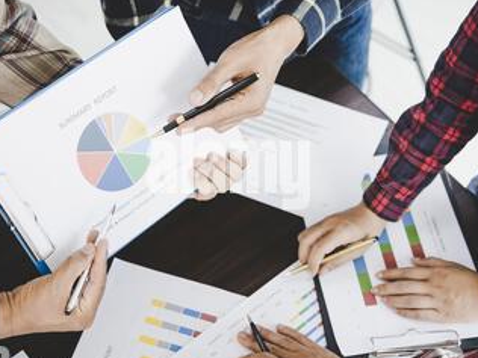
distance camera the black pen near [209, 103]
In centimeters, please. Answer in JSON. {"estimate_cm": 104.4}
distance from camera to the white paper document near [102, 142]? In centimeters, please. Answer in JSON. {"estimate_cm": 99.1}
Quick one: depth of the blue clipboard? In centimeters, please. Answer in JSON. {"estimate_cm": 91.3}
